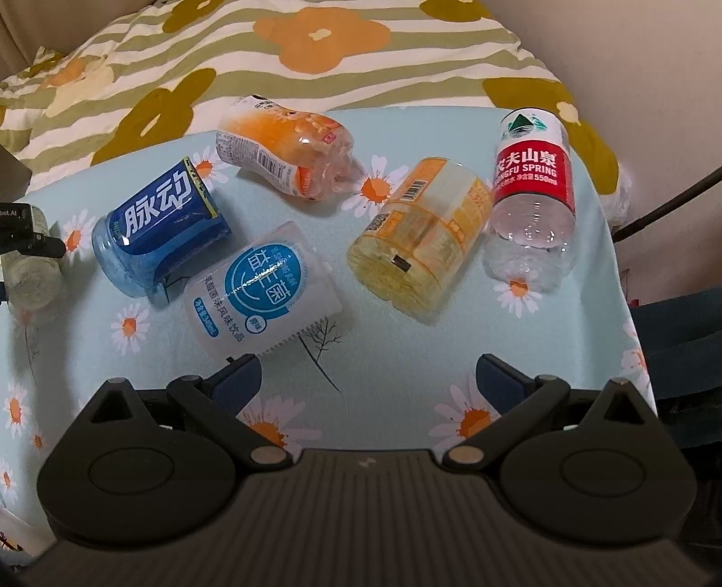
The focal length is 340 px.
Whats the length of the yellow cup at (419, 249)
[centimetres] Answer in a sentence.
Judging from the image, the yellow cup at (419, 249) is about 9.4 cm long.
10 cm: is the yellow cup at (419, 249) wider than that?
no
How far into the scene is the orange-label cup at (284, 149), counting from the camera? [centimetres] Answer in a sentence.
From the viewpoint of this photo, the orange-label cup at (284, 149) is 19.0 cm away.
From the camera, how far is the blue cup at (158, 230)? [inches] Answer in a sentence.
The range from the camera to the blue cup at (158, 230) is 6.7 in.
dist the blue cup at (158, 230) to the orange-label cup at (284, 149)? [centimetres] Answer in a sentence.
The direct distance between the blue cup at (158, 230) and the orange-label cup at (284, 149) works out to 9.1 cm.
